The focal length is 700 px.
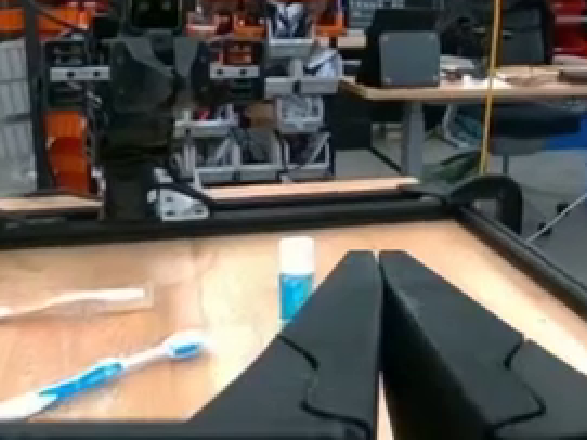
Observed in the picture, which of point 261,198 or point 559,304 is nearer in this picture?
point 559,304

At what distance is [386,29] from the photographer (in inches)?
87.20

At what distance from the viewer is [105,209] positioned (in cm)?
75.5

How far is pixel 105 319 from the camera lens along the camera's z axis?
1.889 ft

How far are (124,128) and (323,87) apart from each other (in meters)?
1.609

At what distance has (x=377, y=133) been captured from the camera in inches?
151.77

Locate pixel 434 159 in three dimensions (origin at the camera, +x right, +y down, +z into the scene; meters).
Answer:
(0.664, -0.289, 3.285)

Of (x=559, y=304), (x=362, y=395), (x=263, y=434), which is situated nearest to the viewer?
(x=263, y=434)

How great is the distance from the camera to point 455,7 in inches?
118.90

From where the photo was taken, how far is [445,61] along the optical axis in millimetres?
2617

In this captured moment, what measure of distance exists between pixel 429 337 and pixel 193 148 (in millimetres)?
2270

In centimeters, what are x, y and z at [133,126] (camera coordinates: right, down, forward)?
(-16.0, -9.4, 69.8)

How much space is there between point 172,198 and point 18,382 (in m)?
0.311

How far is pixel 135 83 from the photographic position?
547 millimetres

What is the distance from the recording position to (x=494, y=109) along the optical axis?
2.780 metres

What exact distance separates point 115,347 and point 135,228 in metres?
0.226

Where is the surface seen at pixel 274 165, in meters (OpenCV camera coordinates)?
(-0.065, -0.185, 2.352)

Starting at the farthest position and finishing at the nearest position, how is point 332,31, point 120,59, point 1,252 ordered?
point 332,31, point 1,252, point 120,59

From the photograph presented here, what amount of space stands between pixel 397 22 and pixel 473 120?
0.978 m

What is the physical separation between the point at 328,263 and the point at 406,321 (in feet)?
1.963

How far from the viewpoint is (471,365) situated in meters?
0.069

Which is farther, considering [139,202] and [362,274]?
[139,202]

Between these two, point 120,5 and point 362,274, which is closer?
point 362,274
